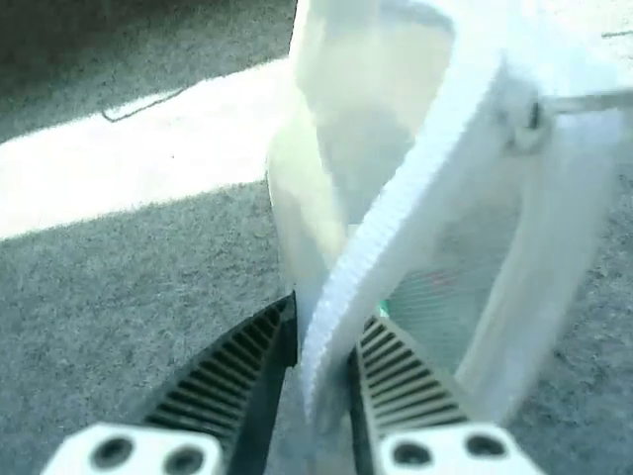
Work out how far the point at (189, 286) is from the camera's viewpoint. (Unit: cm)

28.0

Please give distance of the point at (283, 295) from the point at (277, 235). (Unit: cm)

3.9

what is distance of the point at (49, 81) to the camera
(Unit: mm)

341

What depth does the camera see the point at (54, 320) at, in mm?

288

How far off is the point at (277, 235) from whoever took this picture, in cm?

28.1

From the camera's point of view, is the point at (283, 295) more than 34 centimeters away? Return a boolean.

False

